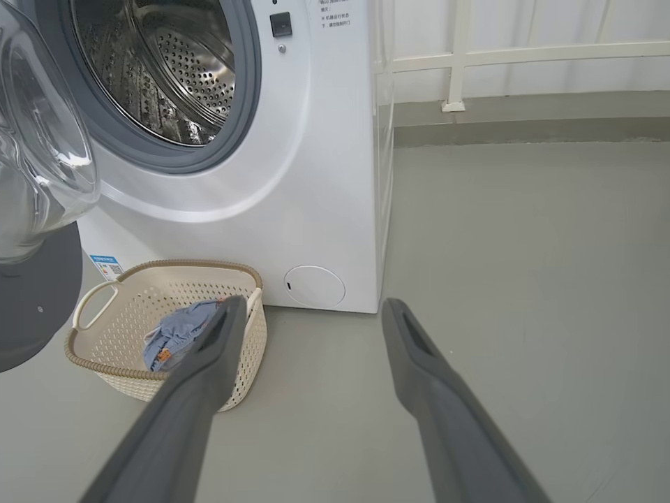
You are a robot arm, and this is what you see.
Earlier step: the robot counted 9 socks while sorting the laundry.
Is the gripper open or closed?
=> It is open.
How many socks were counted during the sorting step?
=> 9 socks
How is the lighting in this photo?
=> The scene is evenly lit with soft, bright light.
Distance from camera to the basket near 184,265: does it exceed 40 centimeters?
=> yes
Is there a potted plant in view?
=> No, there isn't.
